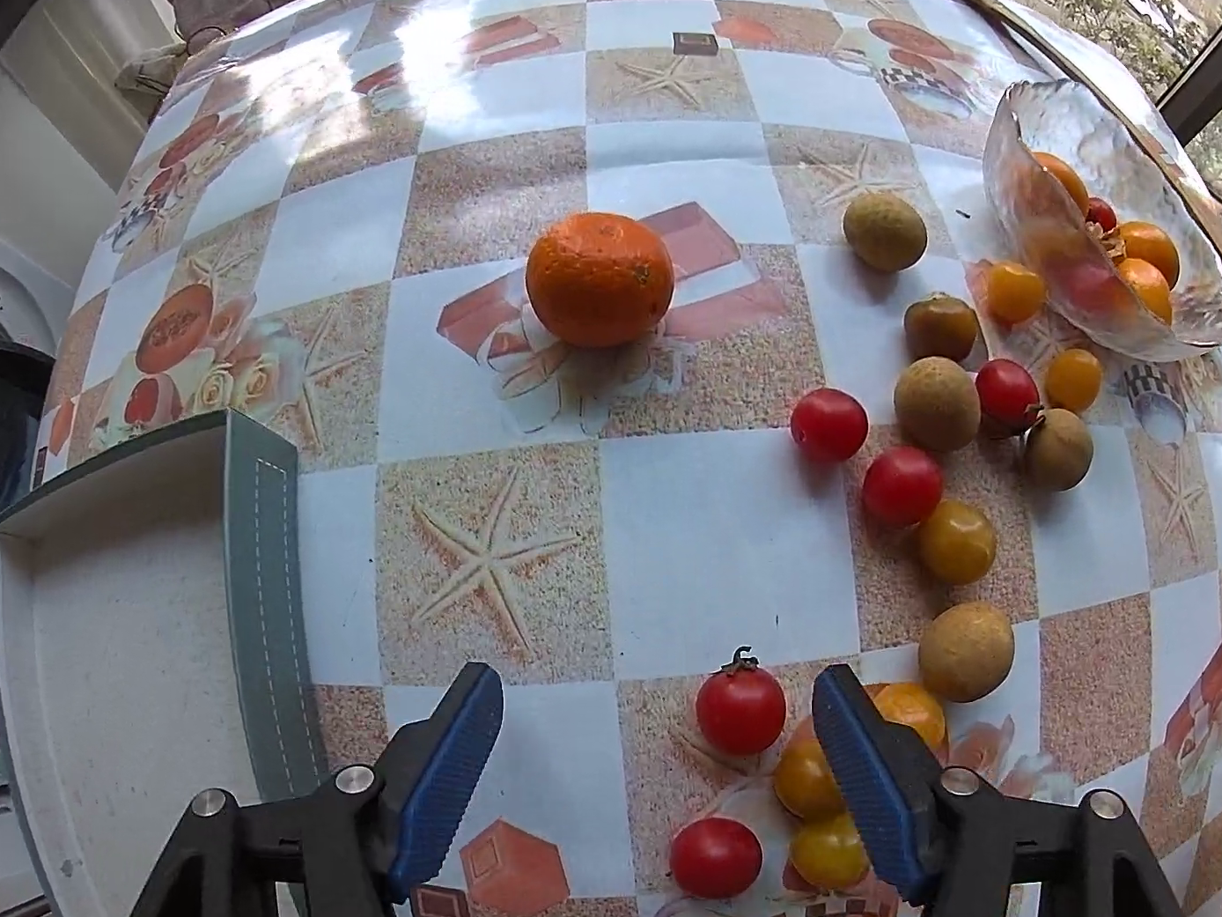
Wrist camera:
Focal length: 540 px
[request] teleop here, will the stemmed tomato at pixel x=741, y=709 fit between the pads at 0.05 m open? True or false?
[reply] true
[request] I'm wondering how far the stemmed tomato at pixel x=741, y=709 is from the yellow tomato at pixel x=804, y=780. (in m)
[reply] 0.025
